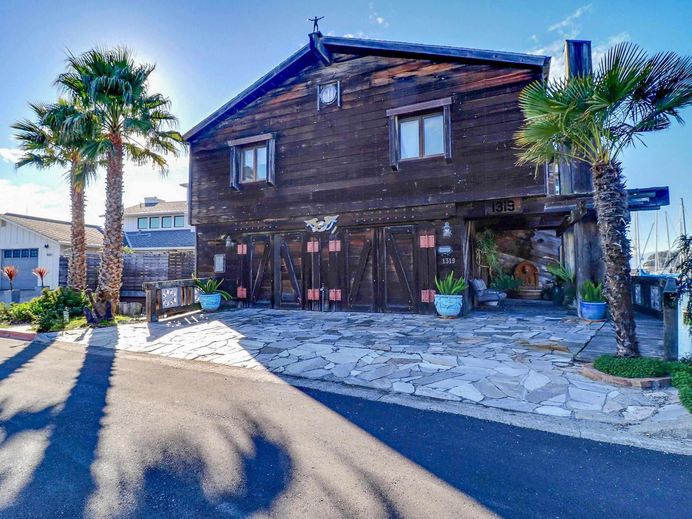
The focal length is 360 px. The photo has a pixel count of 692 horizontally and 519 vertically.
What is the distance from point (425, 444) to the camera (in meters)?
3.06

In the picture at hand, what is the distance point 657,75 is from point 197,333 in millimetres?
8709

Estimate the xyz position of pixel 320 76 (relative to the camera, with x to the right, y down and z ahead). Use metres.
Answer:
(-0.82, -5.68, 10.98)

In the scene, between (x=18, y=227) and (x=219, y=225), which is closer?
(x=219, y=225)

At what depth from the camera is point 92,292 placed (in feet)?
31.9

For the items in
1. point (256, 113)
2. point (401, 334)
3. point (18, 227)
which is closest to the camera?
point (401, 334)

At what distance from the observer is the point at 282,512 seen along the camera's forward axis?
218 cm

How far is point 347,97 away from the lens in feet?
34.6

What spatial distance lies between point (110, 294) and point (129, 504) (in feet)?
29.7

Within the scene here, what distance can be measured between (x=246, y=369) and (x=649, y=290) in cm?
960

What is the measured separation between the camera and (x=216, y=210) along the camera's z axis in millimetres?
12146

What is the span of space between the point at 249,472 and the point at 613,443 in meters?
2.96

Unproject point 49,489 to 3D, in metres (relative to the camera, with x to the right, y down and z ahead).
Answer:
(-2.03, 1.57, 2.40)

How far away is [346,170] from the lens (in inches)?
411

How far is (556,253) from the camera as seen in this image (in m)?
14.3

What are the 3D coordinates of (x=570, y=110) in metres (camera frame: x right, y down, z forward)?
(2.77, -1.86, 4.52)

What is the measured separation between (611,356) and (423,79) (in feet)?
26.1

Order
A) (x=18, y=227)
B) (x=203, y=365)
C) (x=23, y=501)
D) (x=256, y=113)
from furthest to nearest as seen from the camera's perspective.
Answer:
(x=18, y=227)
(x=256, y=113)
(x=203, y=365)
(x=23, y=501)

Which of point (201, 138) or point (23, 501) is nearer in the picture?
point (23, 501)

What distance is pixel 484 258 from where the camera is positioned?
13.9m

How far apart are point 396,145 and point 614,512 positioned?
29.2 ft

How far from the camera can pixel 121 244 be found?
10.0 meters

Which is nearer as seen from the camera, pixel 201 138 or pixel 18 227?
pixel 201 138
